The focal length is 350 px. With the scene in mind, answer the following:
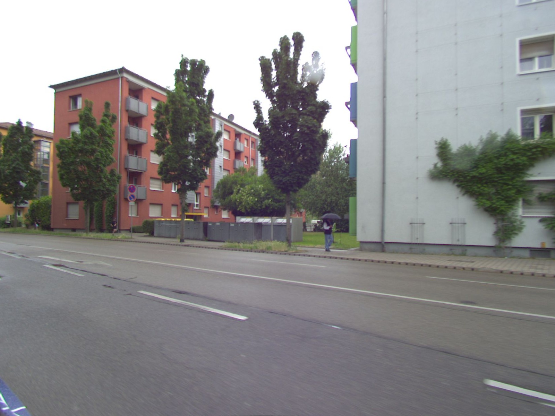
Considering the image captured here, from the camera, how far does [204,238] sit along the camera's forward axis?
2303 centimetres

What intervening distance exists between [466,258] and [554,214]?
3.69 meters

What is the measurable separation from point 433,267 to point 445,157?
5477mm

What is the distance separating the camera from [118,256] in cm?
1458

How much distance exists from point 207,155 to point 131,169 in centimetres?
1442

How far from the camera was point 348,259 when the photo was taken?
1387 centimetres

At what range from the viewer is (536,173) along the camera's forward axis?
45.1ft

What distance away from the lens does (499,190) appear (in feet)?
46.6

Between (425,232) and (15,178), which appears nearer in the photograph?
(425,232)

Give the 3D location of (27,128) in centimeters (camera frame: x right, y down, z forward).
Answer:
(-2783, -866, 3754)

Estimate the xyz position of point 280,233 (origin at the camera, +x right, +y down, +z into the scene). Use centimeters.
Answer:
(20, 169, 2331)

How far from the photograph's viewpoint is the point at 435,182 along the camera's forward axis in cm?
1518

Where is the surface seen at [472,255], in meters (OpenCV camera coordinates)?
(8.02, 1.90, 14.62)

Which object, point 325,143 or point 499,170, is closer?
point 499,170

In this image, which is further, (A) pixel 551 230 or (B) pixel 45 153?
(B) pixel 45 153

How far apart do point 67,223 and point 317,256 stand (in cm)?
3081

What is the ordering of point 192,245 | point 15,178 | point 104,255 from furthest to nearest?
point 15,178 > point 192,245 > point 104,255

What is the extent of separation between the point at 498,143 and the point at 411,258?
5717mm

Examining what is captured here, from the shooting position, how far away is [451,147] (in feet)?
49.1

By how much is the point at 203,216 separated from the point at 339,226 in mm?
16963

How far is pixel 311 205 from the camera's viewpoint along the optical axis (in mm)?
45557

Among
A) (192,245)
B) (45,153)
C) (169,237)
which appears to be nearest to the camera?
(192,245)

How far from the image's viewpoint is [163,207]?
3716cm
